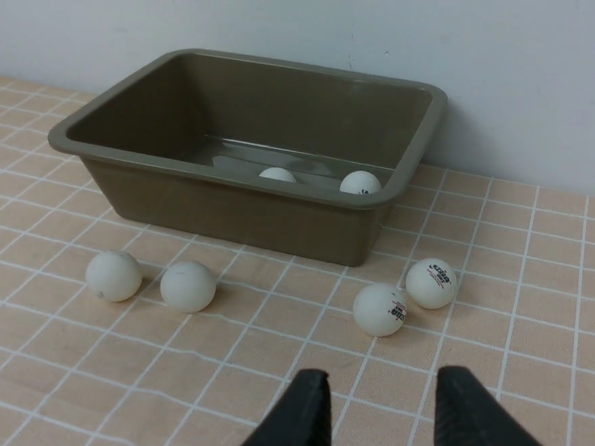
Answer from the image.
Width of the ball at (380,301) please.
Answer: Around 0.039 m, I'd say.
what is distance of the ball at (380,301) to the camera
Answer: It's 0.445 m away.
